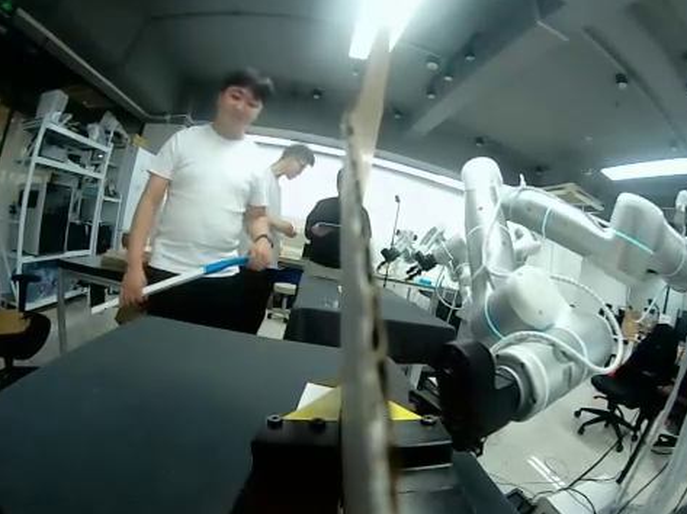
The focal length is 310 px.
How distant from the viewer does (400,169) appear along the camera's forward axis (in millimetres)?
4890

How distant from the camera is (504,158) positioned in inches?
188.03

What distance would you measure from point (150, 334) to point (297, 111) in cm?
442.6

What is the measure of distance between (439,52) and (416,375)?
321.6cm

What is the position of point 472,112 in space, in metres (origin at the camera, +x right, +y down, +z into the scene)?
(1.801, -2.091, 3.726)

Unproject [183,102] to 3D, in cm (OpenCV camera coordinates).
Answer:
(-250.4, -249.1, 390.5)

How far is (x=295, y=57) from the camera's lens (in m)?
3.231

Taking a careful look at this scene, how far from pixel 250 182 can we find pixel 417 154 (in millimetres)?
4042

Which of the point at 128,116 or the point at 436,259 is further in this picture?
the point at 128,116

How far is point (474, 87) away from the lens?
105.11 inches

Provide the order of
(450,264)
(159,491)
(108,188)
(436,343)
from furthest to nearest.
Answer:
(108,188) > (450,264) > (436,343) > (159,491)

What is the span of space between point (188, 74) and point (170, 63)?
46.3 centimetres

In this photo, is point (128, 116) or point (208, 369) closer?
point (208, 369)

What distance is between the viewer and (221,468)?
263 mm

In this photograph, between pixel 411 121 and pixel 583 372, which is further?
pixel 411 121

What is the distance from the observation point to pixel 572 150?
3.610 metres

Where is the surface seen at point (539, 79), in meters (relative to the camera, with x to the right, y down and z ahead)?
(2.136, -2.048, 2.457)

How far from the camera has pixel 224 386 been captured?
45.5 cm

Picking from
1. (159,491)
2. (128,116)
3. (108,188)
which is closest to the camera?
(159,491)

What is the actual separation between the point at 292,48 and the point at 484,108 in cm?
260.3

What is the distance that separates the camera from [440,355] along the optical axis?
0.308 m

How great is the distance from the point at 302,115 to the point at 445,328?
13.350ft

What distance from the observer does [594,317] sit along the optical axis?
0.343 metres
